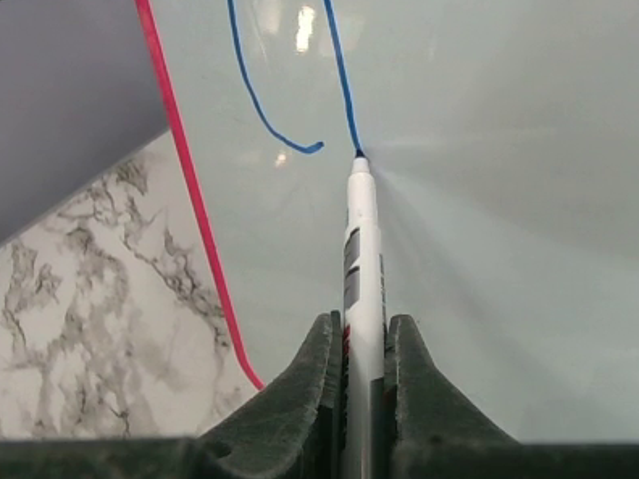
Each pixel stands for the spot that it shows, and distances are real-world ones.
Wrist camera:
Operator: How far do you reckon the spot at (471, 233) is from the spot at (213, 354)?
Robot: Approximately 0.212 meters.
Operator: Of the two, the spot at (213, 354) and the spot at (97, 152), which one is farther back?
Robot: The spot at (97, 152) is more distant.
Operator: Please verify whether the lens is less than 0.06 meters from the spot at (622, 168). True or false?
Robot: false
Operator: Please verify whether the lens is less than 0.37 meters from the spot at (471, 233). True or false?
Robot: true
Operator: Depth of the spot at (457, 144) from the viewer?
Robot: 0.175 meters.
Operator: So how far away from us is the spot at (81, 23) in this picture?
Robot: It's 0.445 meters away.
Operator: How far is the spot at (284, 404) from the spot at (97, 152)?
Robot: Straight line: 0.459 meters.
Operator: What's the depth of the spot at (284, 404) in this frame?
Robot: Roughly 0.095 meters.
